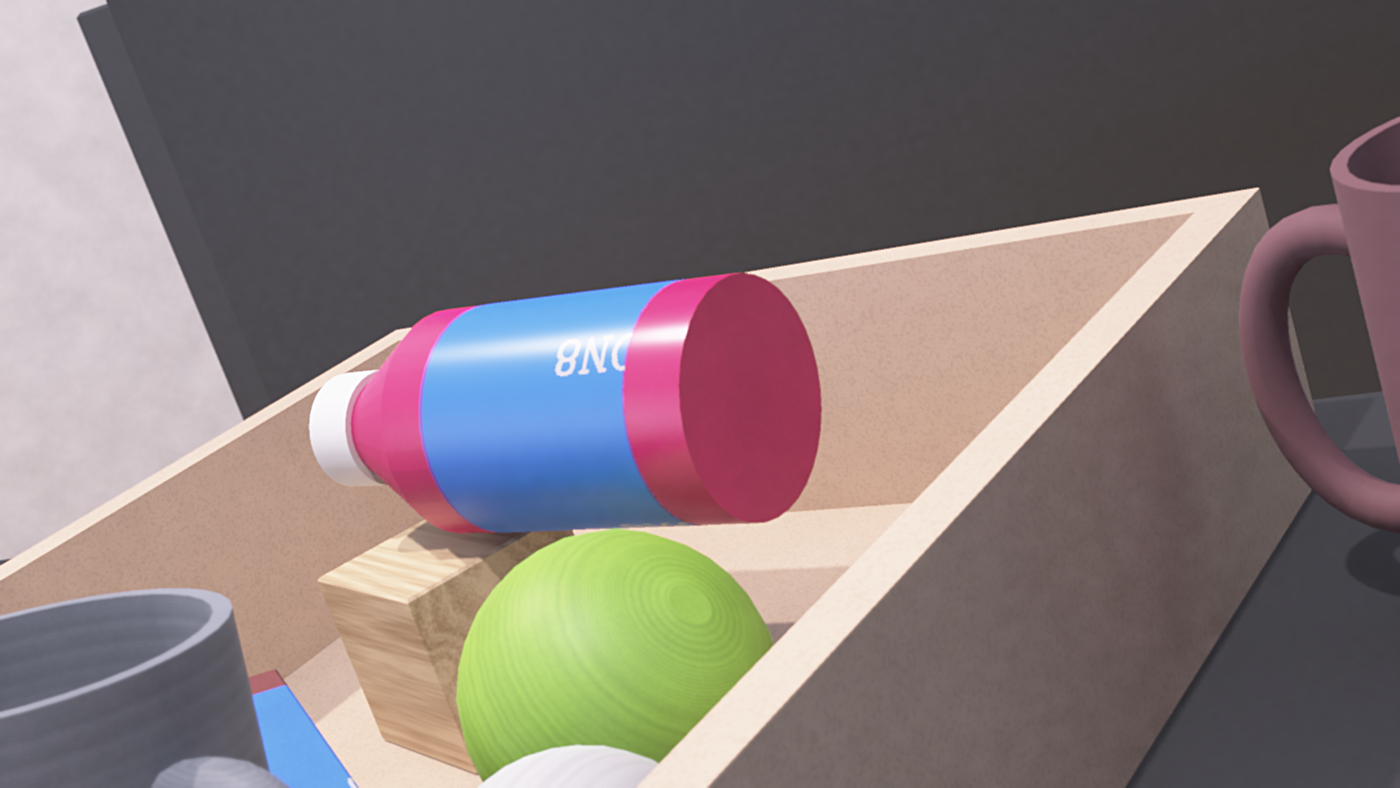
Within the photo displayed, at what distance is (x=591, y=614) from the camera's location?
382mm

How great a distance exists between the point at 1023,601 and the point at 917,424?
0.188 metres

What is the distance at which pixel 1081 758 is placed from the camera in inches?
14.46

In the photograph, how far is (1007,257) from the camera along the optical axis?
0.503 metres

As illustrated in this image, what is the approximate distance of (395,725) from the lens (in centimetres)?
50.2

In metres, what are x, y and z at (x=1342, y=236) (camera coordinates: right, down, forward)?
(0.125, -0.031, 0.377)

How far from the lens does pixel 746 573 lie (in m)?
0.543

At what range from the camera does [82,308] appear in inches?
112.40

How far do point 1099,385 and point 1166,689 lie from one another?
6.6 centimetres

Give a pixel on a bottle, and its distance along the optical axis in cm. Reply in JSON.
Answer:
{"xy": [587, 411], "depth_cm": 42.6}

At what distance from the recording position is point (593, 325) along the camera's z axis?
17.07 inches

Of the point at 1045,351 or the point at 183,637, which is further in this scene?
the point at 1045,351

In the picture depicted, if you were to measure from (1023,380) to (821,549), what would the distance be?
75 mm

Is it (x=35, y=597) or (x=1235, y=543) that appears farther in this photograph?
(x=35, y=597)

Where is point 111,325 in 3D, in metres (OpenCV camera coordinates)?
(-0.876, -0.102, 2.875)

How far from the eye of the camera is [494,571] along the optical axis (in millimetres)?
476

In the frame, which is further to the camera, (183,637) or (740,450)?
(740,450)

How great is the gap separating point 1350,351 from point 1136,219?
379mm
